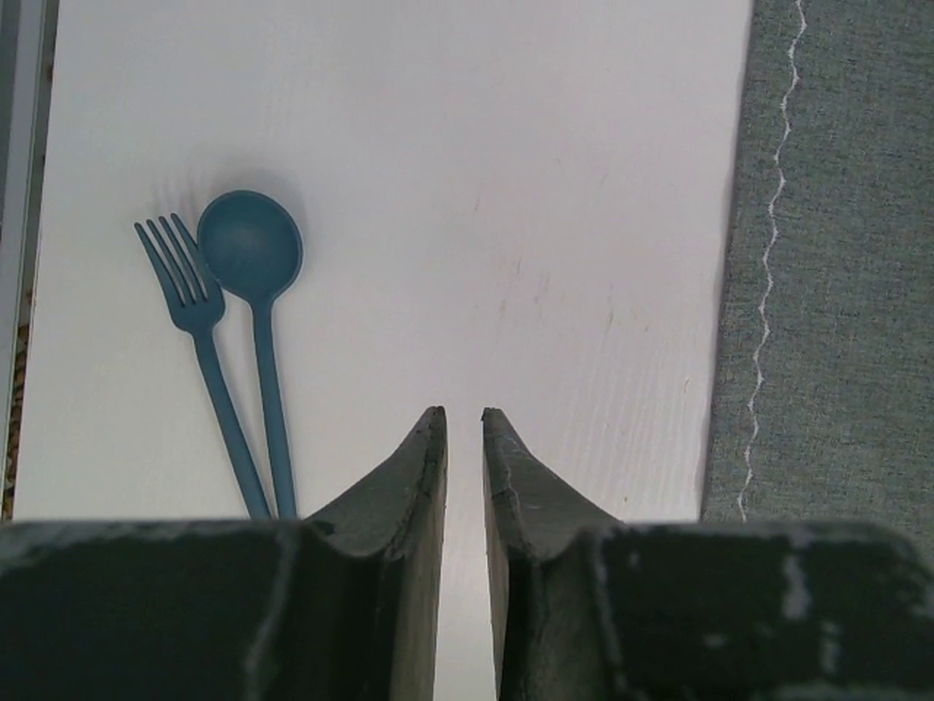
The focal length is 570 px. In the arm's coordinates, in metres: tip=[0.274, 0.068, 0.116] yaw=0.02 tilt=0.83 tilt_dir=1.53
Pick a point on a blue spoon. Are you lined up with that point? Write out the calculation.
Blue spoon: at (248, 237)
Going straight down, the gripper lands at: (453, 381)
Error right in the picture ≈ -0.082 m
Error up in the picture ≈ 0.062 m
Picture right, in the arm's axes = (cos(yaw), sin(yaw)) = (cos(0.02), sin(0.02)) = (1.000, 0.020)
Picture up, in the arm's axes = (-sin(yaw), cos(yaw)) = (-0.020, 1.000)
Move = error right * picture right + error up * picture up = -0.082 * (1.000, 0.020) + 0.062 * (-0.020, 1.000) = (-0.083, 0.060) m
Target = tip + move = (0.274, 0.068) + (-0.083, 0.060) = (0.191, 0.128) m
Length of the move = sqrt((-0.083)^2 + 0.060^2) = 0.102 m
Lined up (within 0.02 m)? 0.102 >= 0.02, so no
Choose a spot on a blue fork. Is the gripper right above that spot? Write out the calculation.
Blue fork: at (193, 292)
Going straight down, the gripper lands at: (453, 381)
Error right in the picture ≈ -0.109 m
Error up in the picture ≈ 0.040 m
Picture right, in the arm's axes = (cos(yaw), sin(yaw)) = (cos(0.02), sin(0.02)) = (1.000, 0.020)
Picture up, in the arm's axes = (-sin(yaw), cos(yaw)) = (-0.020, 1.000)
Move = error right * picture right + error up * picture up = -0.109 * (1.000, 0.020) + 0.040 * (-0.020, 1.000) = (-0.110, 0.038) m
Target = tip + move = (0.274, 0.068) + (-0.110, 0.038) = (0.164, 0.106) m
Length of the move = sqrt((-0.110)^2 + 0.038^2) = 0.116 m
Lined up (within 0.02 m)? 0.116 >= 0.02, so no
